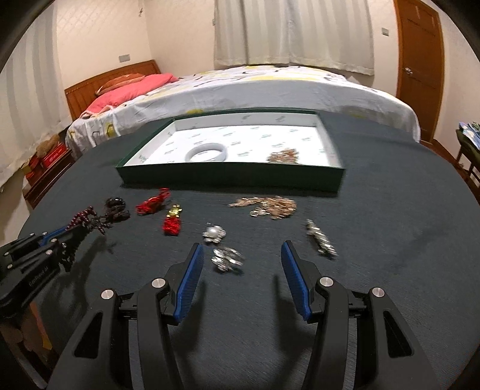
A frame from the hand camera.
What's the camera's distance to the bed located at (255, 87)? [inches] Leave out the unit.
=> 20.3
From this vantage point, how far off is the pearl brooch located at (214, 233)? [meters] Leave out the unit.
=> 0.168
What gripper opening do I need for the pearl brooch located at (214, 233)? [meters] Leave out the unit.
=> 0.019
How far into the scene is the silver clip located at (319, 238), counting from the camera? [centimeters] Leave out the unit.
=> 14.8
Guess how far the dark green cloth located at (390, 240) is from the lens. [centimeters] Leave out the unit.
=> 13.8
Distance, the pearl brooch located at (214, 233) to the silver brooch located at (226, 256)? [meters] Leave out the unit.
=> 0.032
